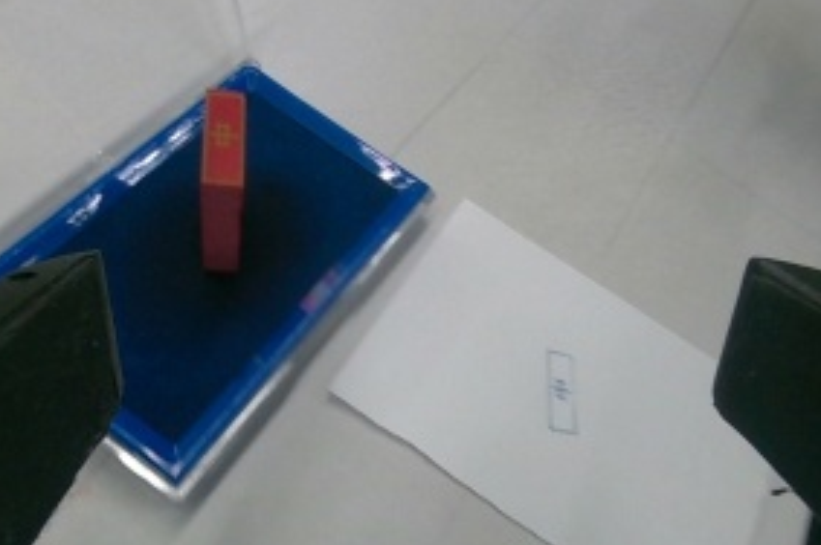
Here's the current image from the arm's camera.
the white paper sheet at <512, 372> overall length ... 5.7 in
estimated 3D distance, the white paper sheet at <512, 372> to the blue tray at <213, 329> ... 4.0 in
greater camera distance (the red block at <221, 175>, the blue tray at <213, 329>) ... the blue tray
